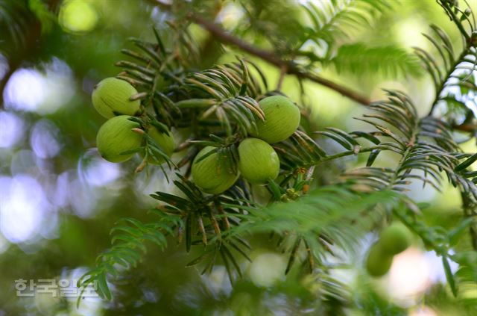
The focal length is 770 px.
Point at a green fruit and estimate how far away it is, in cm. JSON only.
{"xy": [115, 98], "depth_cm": 39.1}
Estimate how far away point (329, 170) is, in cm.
53.8
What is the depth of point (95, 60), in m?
0.583
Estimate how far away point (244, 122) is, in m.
0.362
